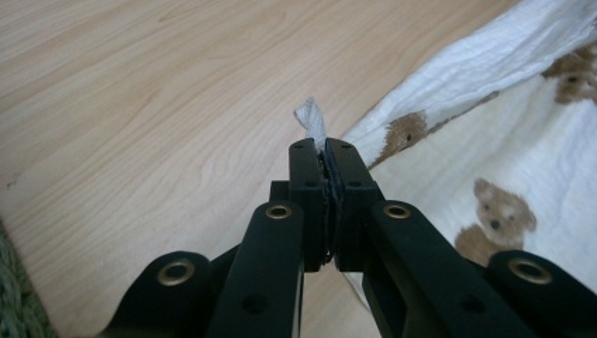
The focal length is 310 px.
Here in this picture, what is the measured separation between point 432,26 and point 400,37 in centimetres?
3.2

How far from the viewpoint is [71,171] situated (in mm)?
188

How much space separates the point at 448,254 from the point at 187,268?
0.052 m

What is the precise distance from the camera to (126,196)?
0.181 metres

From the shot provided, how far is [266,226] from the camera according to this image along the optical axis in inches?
2.81

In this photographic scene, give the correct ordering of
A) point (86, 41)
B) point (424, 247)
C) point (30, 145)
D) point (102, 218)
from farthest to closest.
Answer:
1. point (86, 41)
2. point (30, 145)
3. point (102, 218)
4. point (424, 247)

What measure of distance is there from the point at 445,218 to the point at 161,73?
21.6 centimetres

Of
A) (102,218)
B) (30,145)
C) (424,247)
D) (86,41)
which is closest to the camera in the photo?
(424,247)

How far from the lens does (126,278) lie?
0.161m

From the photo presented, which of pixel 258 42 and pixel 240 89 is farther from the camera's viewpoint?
pixel 258 42

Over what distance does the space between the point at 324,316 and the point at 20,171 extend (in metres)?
0.203

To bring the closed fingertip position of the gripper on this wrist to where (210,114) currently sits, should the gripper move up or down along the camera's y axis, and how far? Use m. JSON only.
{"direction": "up", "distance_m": 0.043}

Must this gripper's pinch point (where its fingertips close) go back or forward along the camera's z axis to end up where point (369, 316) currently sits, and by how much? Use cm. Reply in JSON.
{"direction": "forward", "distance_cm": 4.1}

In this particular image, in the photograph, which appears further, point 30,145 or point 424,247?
point 30,145

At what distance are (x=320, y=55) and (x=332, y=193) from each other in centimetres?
16.8

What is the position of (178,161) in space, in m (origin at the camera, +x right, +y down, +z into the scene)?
(-0.075, -0.004, 0.192)

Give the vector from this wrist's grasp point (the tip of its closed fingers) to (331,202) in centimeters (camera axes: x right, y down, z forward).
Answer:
(0.0, 0.3, -2.1)

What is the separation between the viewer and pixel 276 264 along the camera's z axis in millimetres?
60

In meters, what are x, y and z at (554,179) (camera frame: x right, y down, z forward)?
(0.159, 0.007, 0.186)

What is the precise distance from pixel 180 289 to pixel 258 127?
0.510ft

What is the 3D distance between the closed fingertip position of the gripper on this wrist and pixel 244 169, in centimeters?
8.9

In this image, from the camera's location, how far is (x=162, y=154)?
0.194 m

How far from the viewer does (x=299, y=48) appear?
0.235 m

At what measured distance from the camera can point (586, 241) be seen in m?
0.171

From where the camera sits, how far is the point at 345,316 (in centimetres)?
15.4

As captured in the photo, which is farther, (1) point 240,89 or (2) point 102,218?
(1) point 240,89

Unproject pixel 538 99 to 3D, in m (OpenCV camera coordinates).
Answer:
(0.167, -0.048, 0.209)
